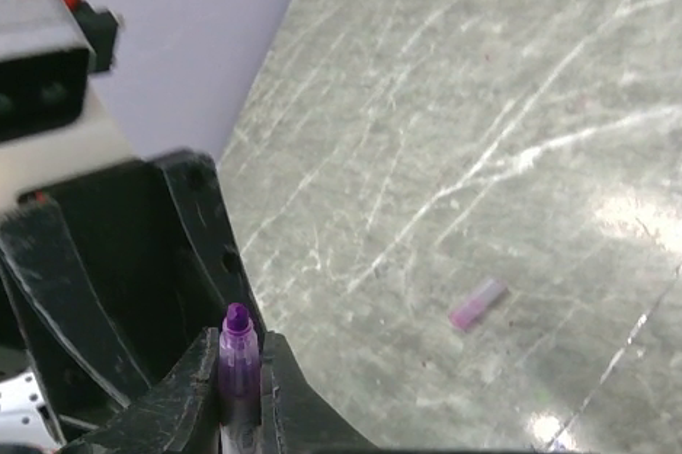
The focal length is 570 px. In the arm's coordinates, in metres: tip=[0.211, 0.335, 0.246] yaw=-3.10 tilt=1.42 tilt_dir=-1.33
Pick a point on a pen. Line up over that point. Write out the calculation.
Pen: pixel (240, 360)
Where the gripper would land: (641, 439)
Offset right in the image ≈ 0.017 m (measured in the arm's xy plane; from this camera angle, the point appears left of the landing spot)
Offset up in the image ≈ -0.010 m (measured in the arm's xy plane; from this camera angle, the point appears above the landing spot)
Image right, in the arm's axes = (cos(yaw), sin(yaw)) = (cos(-3.10), sin(-3.10)) = (-0.999, -0.042)
Image up, in the arm's axes = (-sin(yaw), cos(yaw)) = (0.042, -0.999)
Move = offset right · image right + offset up · image up = 0.017 · (-0.999, -0.042) + (-0.010) · (0.042, -0.999) = (-0.017, 0.009) m
Goal = tip + move = (0.211, 0.335) + (-0.017, 0.009) = (0.194, 0.344) m
Distance to move = √((-0.017)² + 0.009²) = 0.019 m
Lined up already (within 0.02 m)? 0.019 < 0.02, so yes
